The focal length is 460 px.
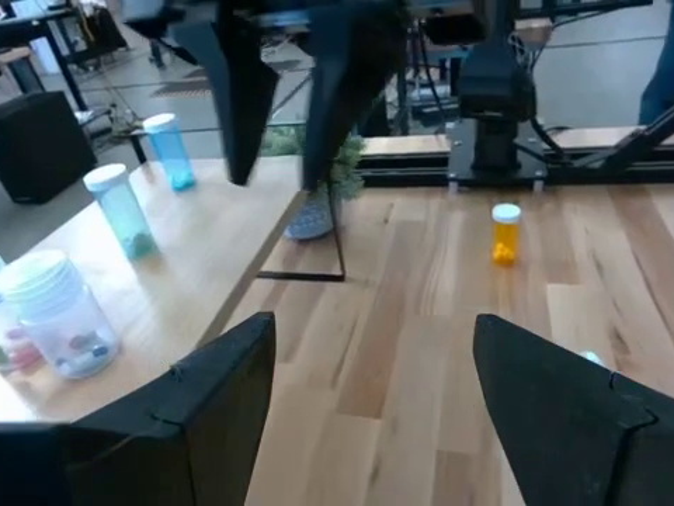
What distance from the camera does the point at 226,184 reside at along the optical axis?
0.397 meters

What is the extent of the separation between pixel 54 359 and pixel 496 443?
0.931 feet

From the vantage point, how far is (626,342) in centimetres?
37.2

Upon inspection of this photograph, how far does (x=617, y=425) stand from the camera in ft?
0.199

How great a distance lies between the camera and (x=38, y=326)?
21.4 centimetres

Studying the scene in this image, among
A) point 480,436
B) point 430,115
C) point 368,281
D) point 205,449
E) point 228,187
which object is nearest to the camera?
point 205,449

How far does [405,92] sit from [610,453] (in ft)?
9.336

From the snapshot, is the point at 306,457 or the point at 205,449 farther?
the point at 306,457

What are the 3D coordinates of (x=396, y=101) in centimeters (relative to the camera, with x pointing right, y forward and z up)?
(35.7, 271.5, 90.0)

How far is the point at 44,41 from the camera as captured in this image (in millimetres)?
3803

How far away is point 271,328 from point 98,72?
5.211m

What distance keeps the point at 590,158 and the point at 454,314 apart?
1.038ft

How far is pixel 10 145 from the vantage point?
2.715 metres

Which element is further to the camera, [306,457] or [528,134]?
[528,134]

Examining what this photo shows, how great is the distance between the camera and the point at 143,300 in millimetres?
278

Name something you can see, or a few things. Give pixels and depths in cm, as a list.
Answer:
- shelf [172,281]: 28.9 cm

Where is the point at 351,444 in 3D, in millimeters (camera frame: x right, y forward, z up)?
(11, 337, -143)

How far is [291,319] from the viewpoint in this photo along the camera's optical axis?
460 millimetres
